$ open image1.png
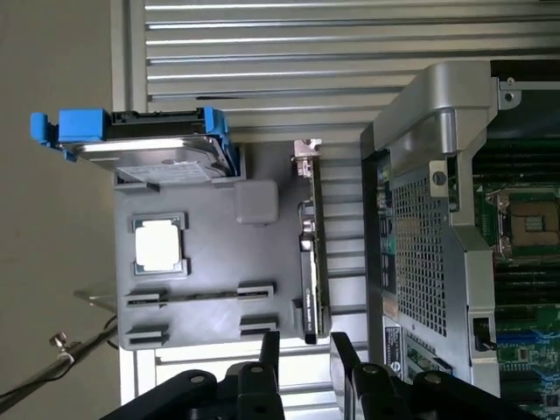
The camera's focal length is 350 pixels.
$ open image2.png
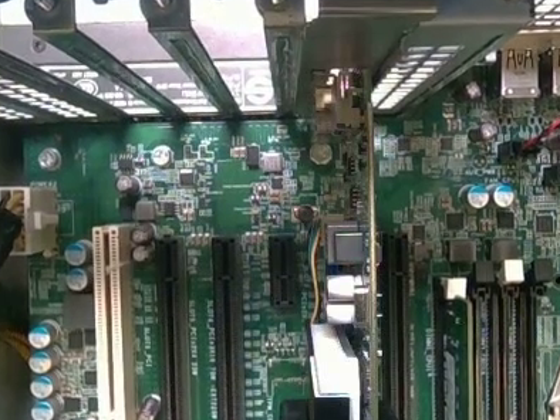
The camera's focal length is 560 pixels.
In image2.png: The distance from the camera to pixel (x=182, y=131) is 21 cm.
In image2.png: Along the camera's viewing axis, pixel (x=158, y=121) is 21 cm out.
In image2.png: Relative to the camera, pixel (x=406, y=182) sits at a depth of 21 cm.
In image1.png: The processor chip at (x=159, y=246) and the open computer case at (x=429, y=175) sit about 25 cm from each other.
